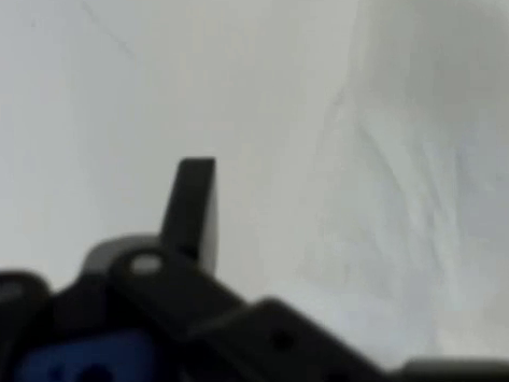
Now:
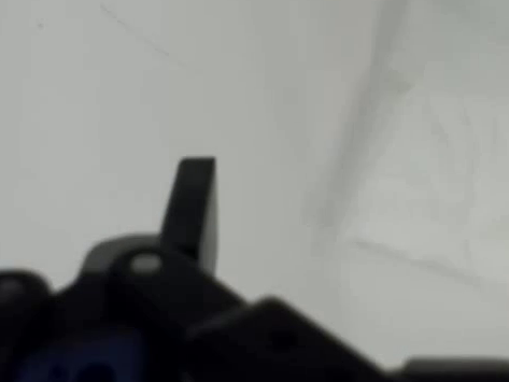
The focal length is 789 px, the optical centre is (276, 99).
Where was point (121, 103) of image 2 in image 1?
[93, 111]
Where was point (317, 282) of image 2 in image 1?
hidden
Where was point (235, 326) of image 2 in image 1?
on the gripper
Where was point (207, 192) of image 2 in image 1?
on the gripper
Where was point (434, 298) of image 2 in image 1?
out of view
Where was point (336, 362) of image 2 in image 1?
on the gripper
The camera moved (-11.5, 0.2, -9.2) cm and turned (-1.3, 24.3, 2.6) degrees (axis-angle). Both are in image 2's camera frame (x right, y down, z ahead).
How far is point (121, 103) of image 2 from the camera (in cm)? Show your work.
In image 1: (93, 111)
Lens distortion: small
Corrected for the turn = (93, 111) rotated by (1.3, -24.3, -2.6) degrees = (-326, 113)
Disparity in x = -326 - 121 = -447 px
Pixels from centre = -326 - 276 = -602 px
Depth = (focal length * move right - pixels from centre * move ahead) / disparity = (789 * (-11.5) - (-602) * (-9.2)) / (-447) = (-9073.5 - 5538.4) / (-447) = -14611.9 / (-447) = 32.7 cm
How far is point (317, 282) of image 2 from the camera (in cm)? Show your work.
In image 1: hidden, so can't triangulate
Depth by eye ~ 31.7 cm
